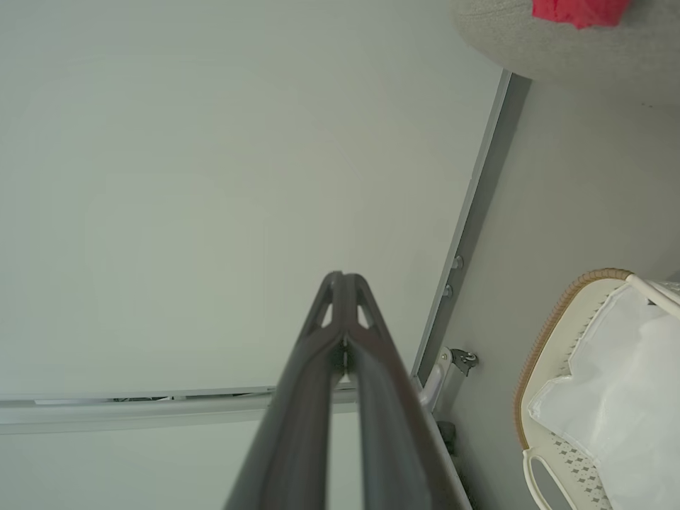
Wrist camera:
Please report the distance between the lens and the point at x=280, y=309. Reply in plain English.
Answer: Measured from the camera, the point at x=280, y=309 is 32.9 inches away.
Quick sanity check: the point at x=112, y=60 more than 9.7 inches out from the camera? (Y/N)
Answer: Y
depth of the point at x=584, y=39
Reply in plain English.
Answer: Relative to the camera, the point at x=584, y=39 sits at a depth of 8.3 inches.
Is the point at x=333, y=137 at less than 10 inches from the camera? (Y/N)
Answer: N
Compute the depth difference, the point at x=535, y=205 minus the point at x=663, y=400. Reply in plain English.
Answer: Along the optical axis, the point at x=535, y=205 lies beyond the point at x=663, y=400 by 10.8 inches.
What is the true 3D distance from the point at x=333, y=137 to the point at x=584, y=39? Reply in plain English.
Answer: The straight-line distance between the point at x=333, y=137 and the point at x=584, y=39 is 18.8 inches.
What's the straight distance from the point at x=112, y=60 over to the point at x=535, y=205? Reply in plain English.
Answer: The Euclidean distance from the point at x=112, y=60 to the point at x=535, y=205 measures 30.5 inches.
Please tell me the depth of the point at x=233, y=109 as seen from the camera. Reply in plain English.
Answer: The distance from the camera to the point at x=233, y=109 comes out to 23.7 inches.
